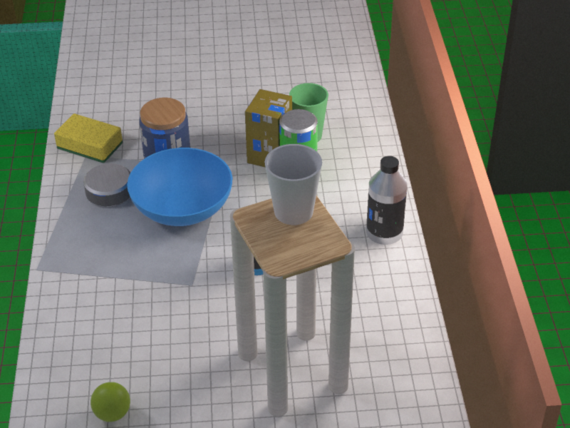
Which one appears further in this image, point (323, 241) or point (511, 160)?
point (511, 160)

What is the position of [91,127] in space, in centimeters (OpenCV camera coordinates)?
(-35.8, -16.0, 201.7)

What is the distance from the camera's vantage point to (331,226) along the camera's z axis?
1.45 m

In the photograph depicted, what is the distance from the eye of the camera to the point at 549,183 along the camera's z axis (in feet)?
9.72

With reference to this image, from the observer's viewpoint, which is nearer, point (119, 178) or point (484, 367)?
point (484, 367)

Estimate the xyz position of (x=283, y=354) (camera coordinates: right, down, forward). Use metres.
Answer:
(-0.002, 0.192, 1.489)

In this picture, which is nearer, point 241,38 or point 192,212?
point 192,212

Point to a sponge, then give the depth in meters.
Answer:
[88, 138], 1.994 meters

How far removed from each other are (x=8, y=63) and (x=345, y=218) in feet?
4.98

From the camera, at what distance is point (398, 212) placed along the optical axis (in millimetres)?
1793

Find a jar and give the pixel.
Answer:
[163, 125]

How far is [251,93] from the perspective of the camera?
2.15 metres

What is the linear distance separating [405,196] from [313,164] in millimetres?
382

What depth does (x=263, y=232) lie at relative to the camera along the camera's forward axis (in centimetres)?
144.4

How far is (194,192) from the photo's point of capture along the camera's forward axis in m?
1.93

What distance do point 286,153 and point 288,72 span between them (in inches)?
31.03

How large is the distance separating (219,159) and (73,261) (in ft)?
1.02

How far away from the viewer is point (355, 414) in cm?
157.9

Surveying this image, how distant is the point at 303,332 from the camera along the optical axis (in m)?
1.67
